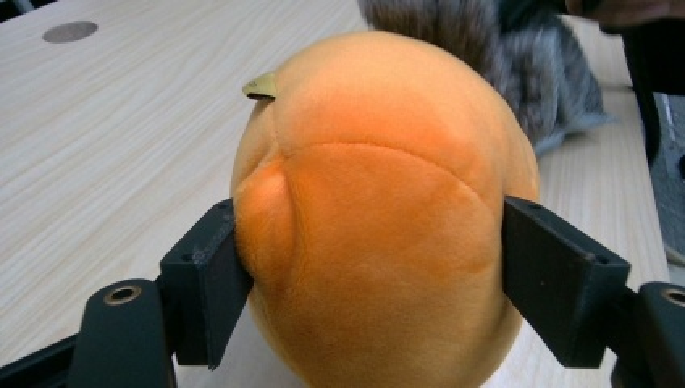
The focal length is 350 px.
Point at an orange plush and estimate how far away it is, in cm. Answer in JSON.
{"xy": [386, 157], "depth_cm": 7.0}
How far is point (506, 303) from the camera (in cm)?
8.3
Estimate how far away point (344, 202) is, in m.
0.07
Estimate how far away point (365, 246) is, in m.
0.07
